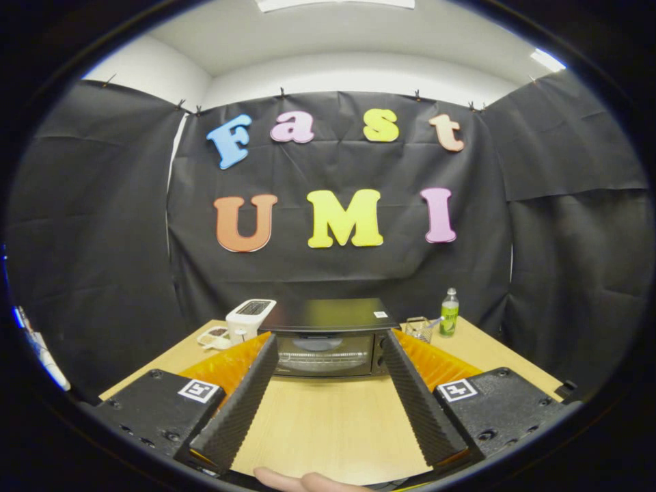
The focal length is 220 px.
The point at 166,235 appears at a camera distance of 1.045 m.
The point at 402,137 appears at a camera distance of 1.173 m.
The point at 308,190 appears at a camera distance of 1.139 m.
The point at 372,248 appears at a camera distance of 1.084 m.
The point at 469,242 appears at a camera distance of 1.053 m.
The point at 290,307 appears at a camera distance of 0.676 m.
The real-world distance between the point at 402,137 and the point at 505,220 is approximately 0.852 m.
